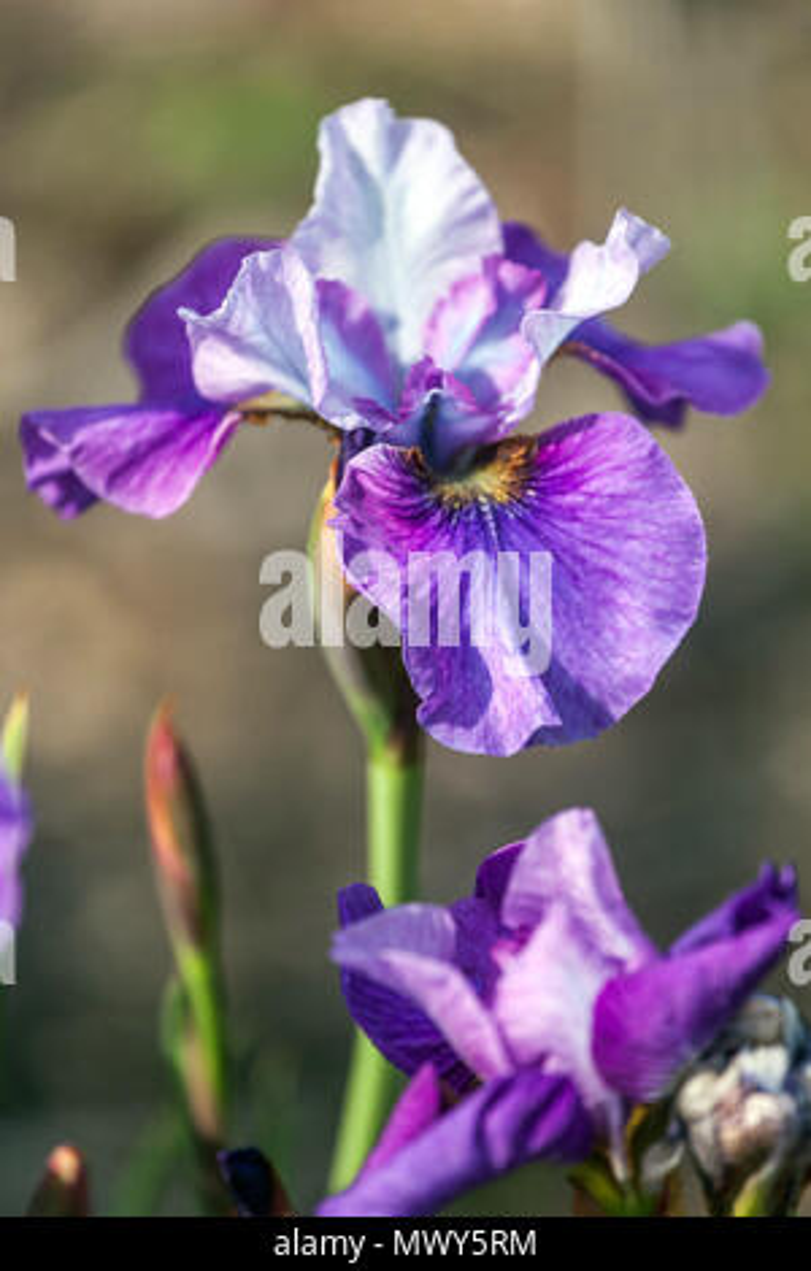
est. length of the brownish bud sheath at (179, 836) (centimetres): 4.1
